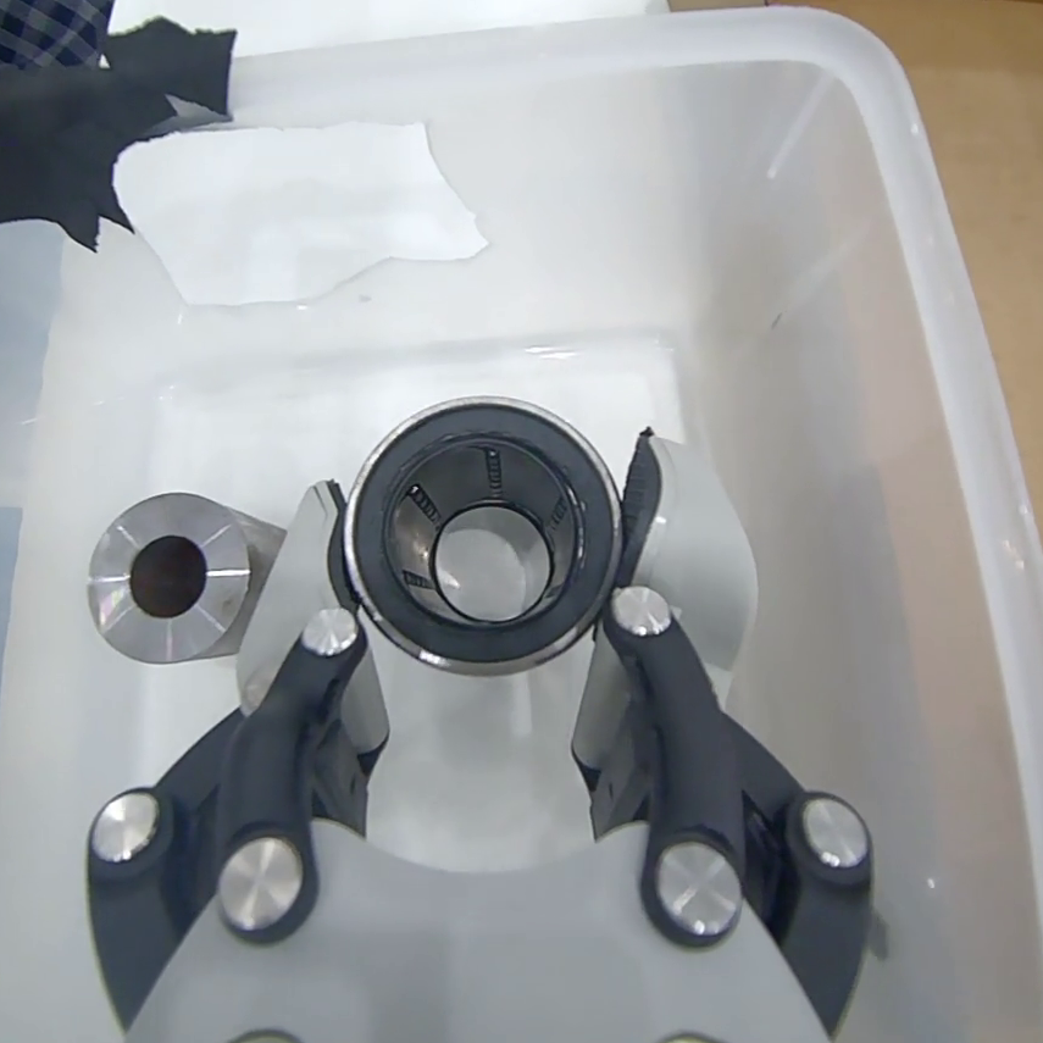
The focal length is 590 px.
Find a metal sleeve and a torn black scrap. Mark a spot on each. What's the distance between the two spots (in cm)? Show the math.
Metal sleeve: pixel (167, 581), depth ≈ 12.9 cm
Torn black scrap: pixel (51, 131), depth ≈ 10.1 cm
Difference in the image plane ≈ 8.6 cm
Depth difference = 12.9 − 10.1 = 2.8 cm
Distance = √(difference in the image plane² + depth difference²) = √(8.6² + 2.8²) = 9.0 cm
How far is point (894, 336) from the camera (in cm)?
9.1
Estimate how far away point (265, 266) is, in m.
0.14
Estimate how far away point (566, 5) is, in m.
0.22
